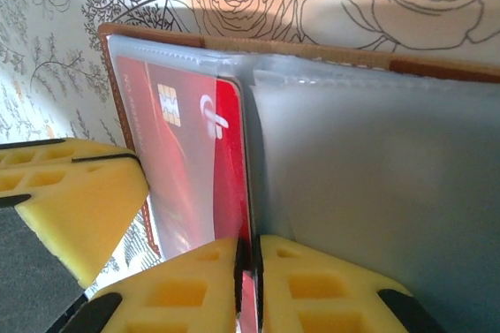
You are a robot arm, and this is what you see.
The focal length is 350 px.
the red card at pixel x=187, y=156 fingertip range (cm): 3.3
